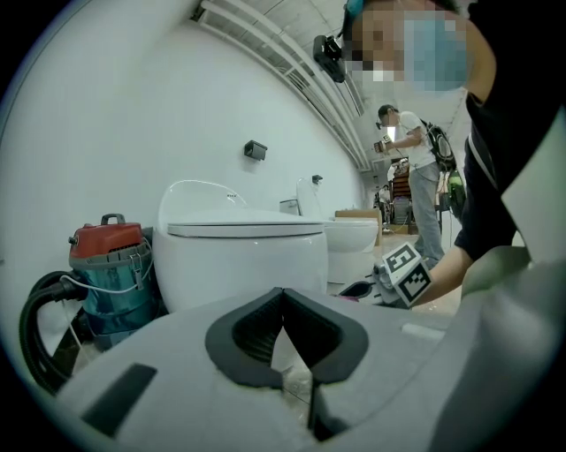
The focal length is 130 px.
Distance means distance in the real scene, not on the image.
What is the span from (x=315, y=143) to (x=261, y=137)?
1.270 m

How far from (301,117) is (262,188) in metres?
1.537

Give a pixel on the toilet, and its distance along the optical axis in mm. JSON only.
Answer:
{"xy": [238, 256], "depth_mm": 172}

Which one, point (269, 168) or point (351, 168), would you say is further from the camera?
point (351, 168)

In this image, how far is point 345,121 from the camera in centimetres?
234.8

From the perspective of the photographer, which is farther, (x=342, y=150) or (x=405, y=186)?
(x=405, y=186)

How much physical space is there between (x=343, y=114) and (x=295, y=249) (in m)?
3.209

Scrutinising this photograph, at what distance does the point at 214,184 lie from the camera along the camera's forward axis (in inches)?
22.51

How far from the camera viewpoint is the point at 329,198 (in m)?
2.387

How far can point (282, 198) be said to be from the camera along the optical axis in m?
1.402

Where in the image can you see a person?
(416, 177)

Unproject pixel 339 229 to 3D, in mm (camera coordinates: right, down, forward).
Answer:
(348, 31, 809)

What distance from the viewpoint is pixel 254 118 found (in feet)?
3.613

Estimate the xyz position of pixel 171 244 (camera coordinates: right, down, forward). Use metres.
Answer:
(-0.200, 0.035, 0.192)

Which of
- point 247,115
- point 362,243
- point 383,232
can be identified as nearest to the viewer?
point 362,243

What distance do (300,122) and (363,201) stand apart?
4.912m

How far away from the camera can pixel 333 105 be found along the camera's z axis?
196.4 centimetres

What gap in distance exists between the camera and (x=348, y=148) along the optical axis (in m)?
3.389

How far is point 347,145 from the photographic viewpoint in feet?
10.974
